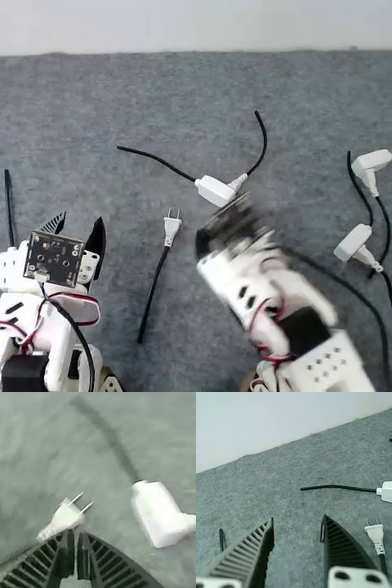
[INFO] camera-nearest of point (69,416) and the socket @ (161,514): the socket @ (161,514)
[INFO] the plug @ (66,515) camera depth: 247 mm
[INFO] spatial distance the plug @ (66,515) to the socket @ (161,514): 76 mm
[INFO] Distance (point (34,455), point (106,577)): 193 mm
